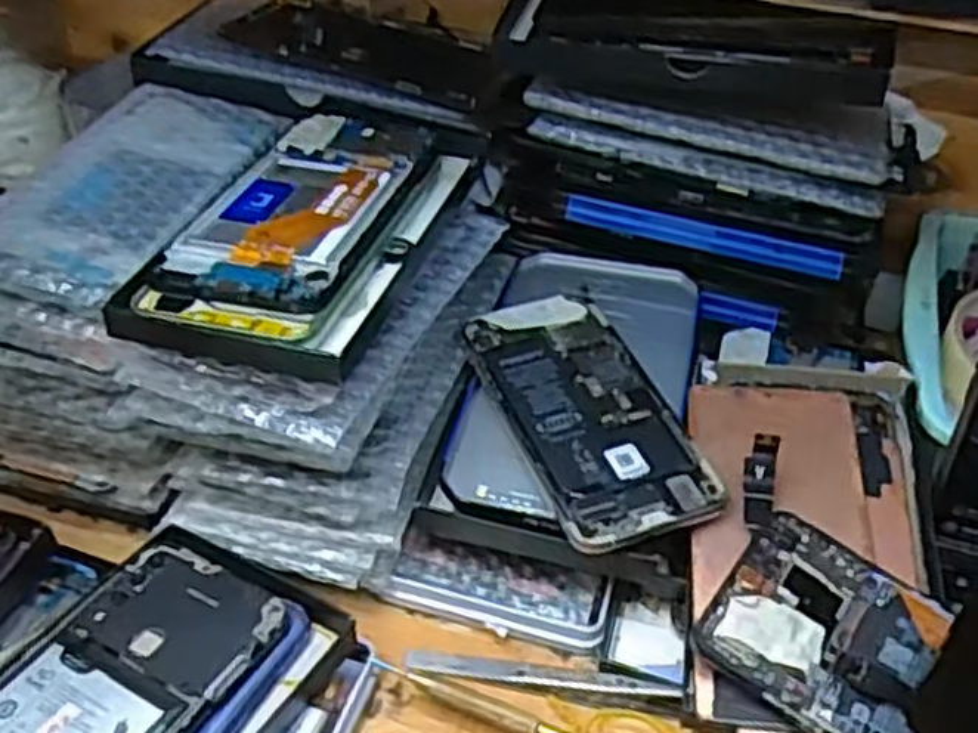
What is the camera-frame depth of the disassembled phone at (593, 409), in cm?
45.4
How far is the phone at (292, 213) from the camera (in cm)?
44.7
